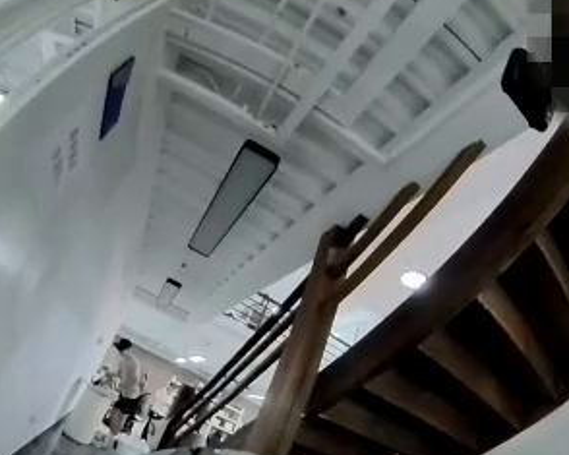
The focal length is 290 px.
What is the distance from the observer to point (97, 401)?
257.5cm

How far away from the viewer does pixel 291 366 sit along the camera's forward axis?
4.202ft

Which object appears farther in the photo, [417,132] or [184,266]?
[184,266]

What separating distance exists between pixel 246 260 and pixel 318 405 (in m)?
1.833

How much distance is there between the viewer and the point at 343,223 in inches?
71.79

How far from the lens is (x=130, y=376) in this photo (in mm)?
2950

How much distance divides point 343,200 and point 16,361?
1.882 metres

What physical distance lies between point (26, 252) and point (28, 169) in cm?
31.5

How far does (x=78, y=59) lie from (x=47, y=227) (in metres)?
0.539

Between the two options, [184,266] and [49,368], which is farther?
[184,266]

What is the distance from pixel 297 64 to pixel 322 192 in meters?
0.921

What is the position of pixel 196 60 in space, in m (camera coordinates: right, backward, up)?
(-0.397, -1.462, 0.883)

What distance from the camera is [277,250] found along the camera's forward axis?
245.5 centimetres

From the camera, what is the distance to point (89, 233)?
48.50 inches

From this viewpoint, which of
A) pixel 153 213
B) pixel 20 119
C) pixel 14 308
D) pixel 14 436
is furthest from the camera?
pixel 153 213

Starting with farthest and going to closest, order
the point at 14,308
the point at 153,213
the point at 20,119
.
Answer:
the point at 153,213
the point at 14,308
the point at 20,119

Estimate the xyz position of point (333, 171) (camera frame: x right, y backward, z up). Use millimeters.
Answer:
(291, -1838, 330)

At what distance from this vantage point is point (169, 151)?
6.739 ft

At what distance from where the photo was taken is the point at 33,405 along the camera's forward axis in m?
1.262

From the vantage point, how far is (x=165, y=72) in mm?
1269

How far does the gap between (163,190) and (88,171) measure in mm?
1566

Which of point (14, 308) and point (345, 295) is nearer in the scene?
point (14, 308)

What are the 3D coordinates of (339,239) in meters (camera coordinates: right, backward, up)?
(0.321, -1.794, -0.063)
